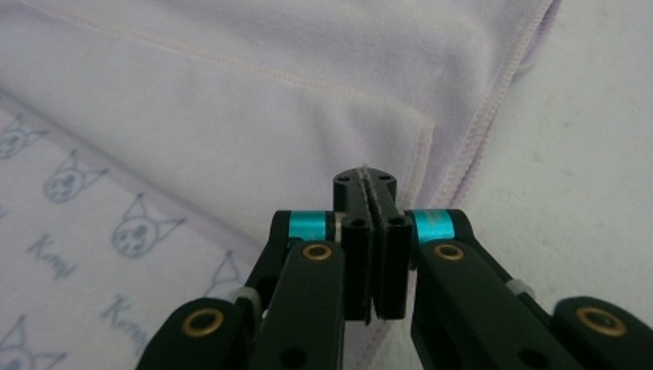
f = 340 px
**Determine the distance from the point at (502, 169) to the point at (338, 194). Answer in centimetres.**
About 7.7cm.

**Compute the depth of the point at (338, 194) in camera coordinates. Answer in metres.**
Depth: 0.094m.

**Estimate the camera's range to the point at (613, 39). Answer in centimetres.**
Roughly 15.7cm.

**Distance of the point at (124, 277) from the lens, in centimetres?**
It's 11.4cm away.

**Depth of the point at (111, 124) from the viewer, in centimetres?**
Depth: 16.7cm.

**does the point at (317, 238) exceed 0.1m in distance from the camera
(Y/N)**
N

